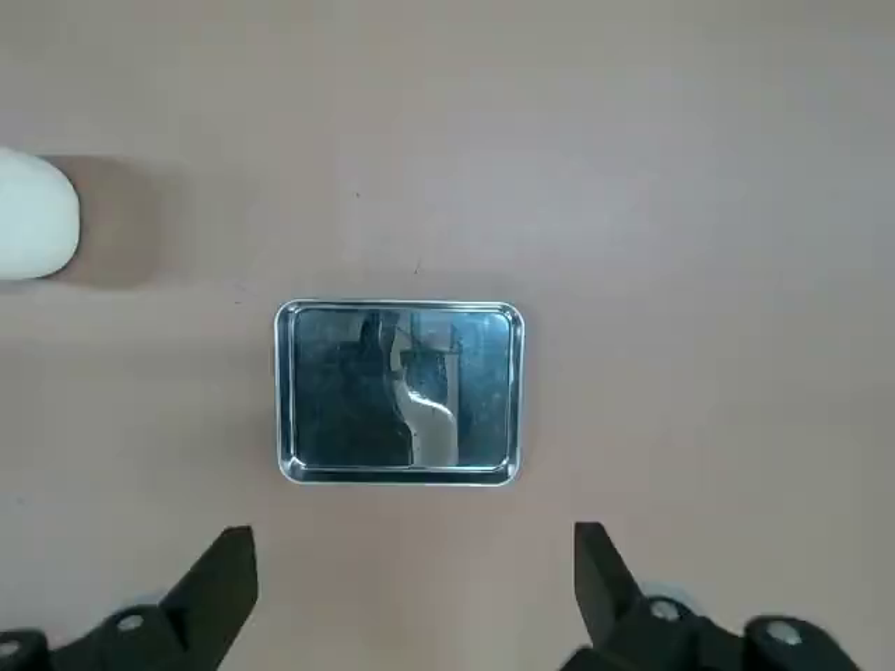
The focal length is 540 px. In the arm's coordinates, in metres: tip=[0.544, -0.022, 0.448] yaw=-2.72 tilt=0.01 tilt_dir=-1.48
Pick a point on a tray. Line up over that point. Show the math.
Tray: pixel (399, 390)
Going straight down, the gripper lands at: (442, 344)
Offset right in the picture ≈ -0.048 m
Offset up in the picture ≈ -0.050 m
Picture right, in the arm's axes = (cos(yaw), sin(yaw)) = (cos(-2.72), sin(-2.72)) = (-0.912, -0.409)
Picture up, in the arm's axes = (-sin(yaw), cos(yaw)) = (0.409, -0.912)
Move = offset right · picture right + offset up · picture up = -0.048 · (-0.912, -0.409) + (-0.050) · (0.409, -0.912) = (0.023, 0.065) m
Target = tip + move = (0.544, -0.022) + (0.023, 0.065) = (0.567, 0.043) m
Distance to move = √(0.023² + 0.065²) = 0.069 m
Lined up to begin with (within 0.02 m)? 0.069 ≥ 0.02, so no
